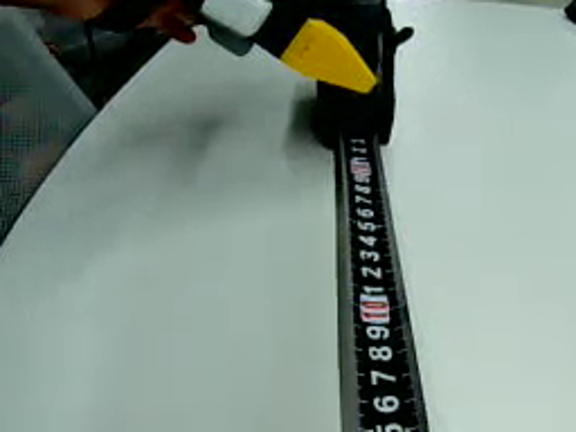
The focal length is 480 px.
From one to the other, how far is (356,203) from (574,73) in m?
0.293

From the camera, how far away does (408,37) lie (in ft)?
1.484

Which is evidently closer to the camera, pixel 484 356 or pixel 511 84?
pixel 484 356

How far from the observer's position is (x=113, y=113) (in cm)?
41.8

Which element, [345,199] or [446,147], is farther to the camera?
[446,147]

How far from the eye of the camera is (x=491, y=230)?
208 millimetres

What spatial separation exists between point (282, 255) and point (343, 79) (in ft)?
0.308

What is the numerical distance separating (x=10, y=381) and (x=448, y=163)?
0.253 metres

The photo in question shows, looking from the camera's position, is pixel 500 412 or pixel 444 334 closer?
pixel 500 412

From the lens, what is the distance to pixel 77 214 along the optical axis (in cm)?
28.5

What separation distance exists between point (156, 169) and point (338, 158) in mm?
122

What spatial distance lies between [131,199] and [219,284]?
4.28 inches

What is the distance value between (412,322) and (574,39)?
1.515ft

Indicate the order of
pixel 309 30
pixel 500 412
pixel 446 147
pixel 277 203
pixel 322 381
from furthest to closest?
pixel 446 147
pixel 277 203
pixel 309 30
pixel 322 381
pixel 500 412

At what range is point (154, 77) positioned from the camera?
0.480 metres

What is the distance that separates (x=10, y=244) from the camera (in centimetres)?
28.1

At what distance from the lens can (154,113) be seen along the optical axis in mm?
390

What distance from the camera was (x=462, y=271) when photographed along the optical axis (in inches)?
7.49

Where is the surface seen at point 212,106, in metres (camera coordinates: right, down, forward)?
(-0.063, -0.088, 0.374)

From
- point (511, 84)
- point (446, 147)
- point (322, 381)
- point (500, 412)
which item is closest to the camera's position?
point (500, 412)

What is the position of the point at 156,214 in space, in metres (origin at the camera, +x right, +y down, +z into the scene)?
(-0.074, -0.003, 0.263)

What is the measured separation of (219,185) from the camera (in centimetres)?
27.3

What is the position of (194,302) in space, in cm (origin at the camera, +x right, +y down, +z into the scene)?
(-4.1, 3.5, 20.2)
